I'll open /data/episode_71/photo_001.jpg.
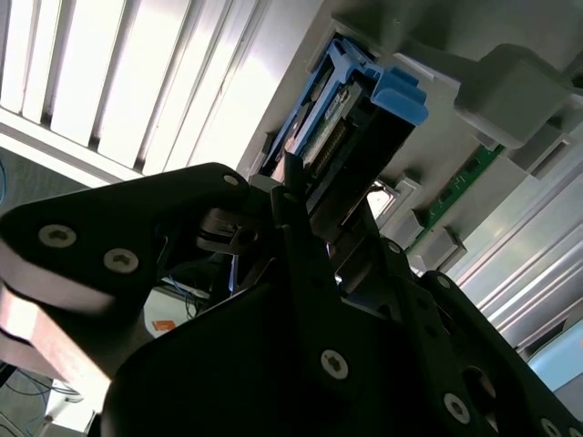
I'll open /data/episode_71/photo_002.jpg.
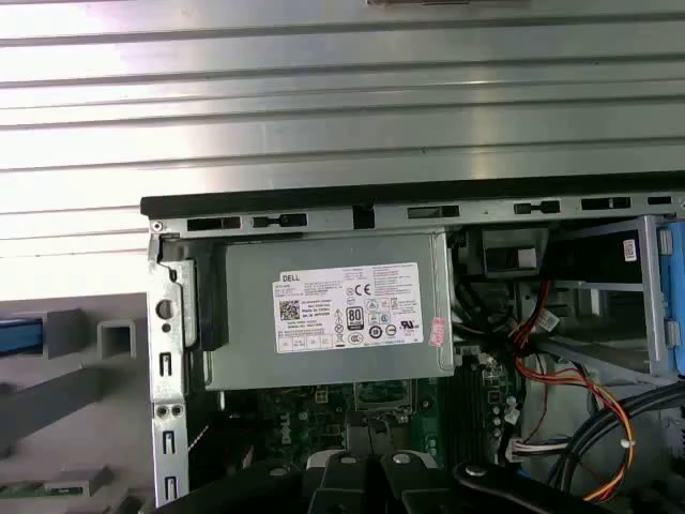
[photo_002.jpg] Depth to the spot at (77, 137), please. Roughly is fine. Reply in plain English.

Approximately 38 centimeters.

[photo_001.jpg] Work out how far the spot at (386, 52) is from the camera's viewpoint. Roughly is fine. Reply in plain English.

That's 25 centimeters.

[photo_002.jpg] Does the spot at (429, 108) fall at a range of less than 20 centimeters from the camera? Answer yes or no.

no

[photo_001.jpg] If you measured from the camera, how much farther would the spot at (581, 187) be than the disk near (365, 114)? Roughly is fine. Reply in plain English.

18 centimeters farther.

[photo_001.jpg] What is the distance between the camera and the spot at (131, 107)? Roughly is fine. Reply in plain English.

About 28 centimeters from the camera.

